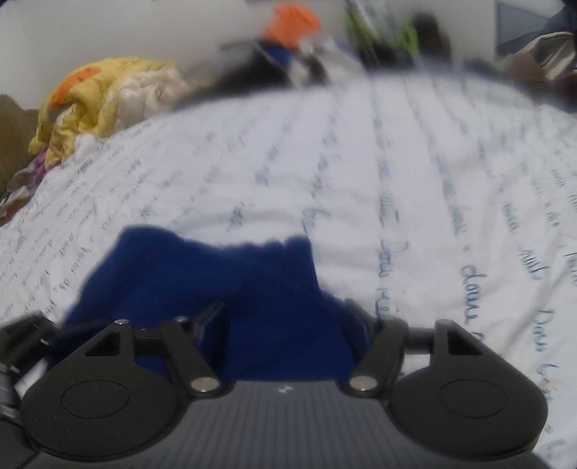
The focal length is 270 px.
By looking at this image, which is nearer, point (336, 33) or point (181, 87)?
point (181, 87)

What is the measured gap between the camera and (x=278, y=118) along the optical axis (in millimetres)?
405

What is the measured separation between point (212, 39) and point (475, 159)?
82.94 inches

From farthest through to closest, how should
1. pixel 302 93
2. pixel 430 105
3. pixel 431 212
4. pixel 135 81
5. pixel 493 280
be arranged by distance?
1. pixel 135 81
2. pixel 302 93
3. pixel 430 105
4. pixel 431 212
5. pixel 493 280

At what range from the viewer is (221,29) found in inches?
59.65

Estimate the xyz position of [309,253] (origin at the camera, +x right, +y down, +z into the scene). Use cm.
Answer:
(1.6, 0.8, 19.3)

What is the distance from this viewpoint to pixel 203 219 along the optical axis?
0.851 feet

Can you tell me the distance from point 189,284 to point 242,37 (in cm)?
216.9

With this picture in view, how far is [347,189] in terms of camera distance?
24.9 cm

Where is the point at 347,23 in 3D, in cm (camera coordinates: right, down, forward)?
(50.6, -184.7, 165.9)

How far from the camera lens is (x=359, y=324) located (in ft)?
0.314

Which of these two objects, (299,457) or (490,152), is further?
(490,152)

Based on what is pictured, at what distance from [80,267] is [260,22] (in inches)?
85.02

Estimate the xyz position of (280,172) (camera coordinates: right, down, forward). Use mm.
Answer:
(-7, -77, 290)

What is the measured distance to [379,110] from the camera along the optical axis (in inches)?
14.64

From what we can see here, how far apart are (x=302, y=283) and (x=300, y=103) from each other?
388 mm

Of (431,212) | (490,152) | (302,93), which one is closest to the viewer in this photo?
(431,212)

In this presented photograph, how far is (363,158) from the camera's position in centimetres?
28.2

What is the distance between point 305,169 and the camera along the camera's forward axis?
0.286 metres

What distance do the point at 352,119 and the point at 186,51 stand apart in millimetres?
1961

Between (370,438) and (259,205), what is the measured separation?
23.3cm

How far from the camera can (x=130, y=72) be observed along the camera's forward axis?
617 millimetres

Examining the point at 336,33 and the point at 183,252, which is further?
the point at 336,33
